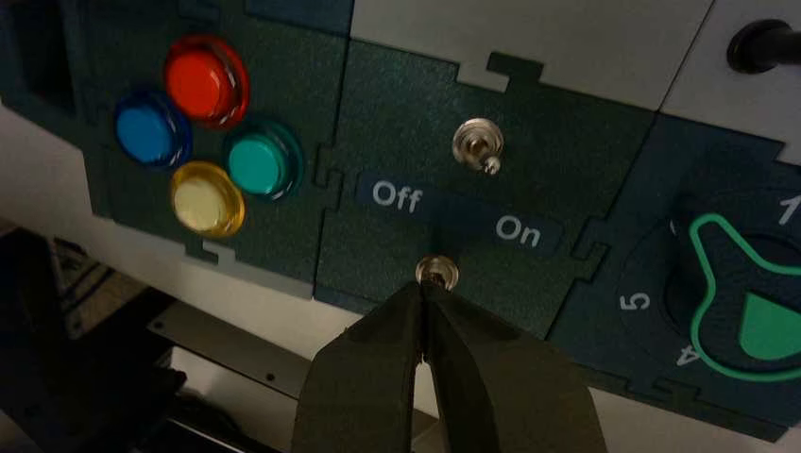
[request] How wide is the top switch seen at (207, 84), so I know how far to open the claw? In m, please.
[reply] roughly 0.029 m
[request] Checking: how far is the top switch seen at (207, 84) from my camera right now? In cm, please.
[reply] roughly 14.0 cm
